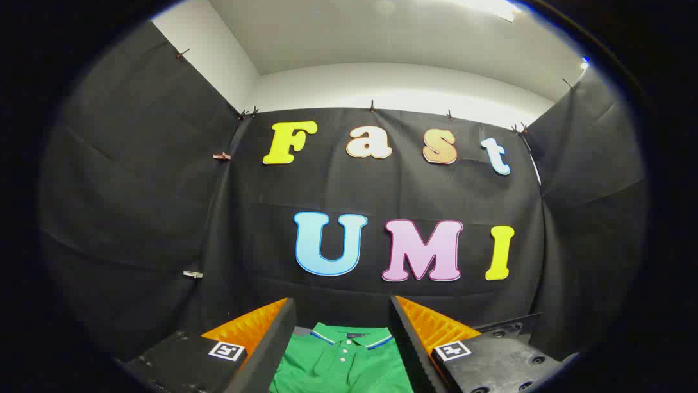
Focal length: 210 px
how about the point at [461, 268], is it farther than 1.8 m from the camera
no
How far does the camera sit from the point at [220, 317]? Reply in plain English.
The estimated depth of the point at [220, 317] from the camera is 0.686 m.
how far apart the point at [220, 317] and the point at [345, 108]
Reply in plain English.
Taking depth into account, the point at [220, 317] and the point at [345, 108] are 1.493 m apart.
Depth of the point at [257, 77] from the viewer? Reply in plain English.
The depth of the point at [257, 77] is 1.722 m.
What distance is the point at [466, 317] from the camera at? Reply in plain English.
From where the picture was taken, the point at [466, 317] is about 0.662 m away.
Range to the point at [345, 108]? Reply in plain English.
The range from the camera to the point at [345, 108] is 1.143 m.
